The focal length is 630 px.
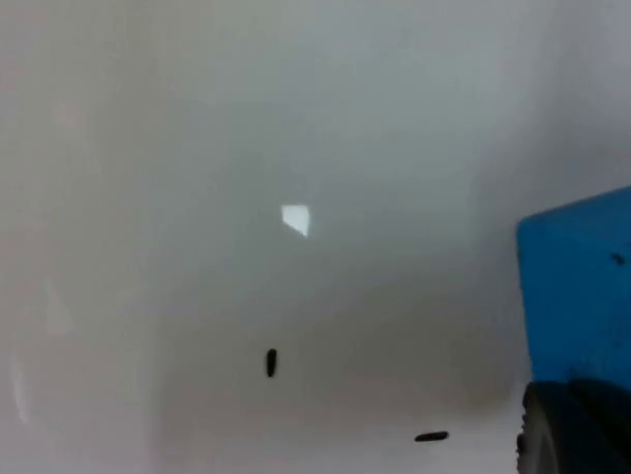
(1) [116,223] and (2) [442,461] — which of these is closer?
(1) [116,223]

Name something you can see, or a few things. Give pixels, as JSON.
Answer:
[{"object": "blue cube", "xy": [589, 287]}]

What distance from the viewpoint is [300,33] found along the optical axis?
0.380 ft

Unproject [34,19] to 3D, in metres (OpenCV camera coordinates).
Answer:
(-0.044, -0.034, 0.101)

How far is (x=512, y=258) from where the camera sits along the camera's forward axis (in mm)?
139

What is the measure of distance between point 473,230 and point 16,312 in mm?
89

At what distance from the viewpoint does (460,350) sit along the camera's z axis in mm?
137

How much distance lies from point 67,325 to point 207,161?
0.121 feet

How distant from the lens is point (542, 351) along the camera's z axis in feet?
0.44

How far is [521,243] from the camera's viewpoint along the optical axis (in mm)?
136

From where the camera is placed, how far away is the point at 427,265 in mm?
132

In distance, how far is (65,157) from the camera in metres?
0.10

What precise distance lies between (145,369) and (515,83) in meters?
0.09

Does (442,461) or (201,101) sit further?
(442,461)

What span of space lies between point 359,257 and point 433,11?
0.163 feet

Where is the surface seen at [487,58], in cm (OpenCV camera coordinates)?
(3.5, -3.6, 13.0)

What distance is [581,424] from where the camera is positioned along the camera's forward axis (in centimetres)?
9.7
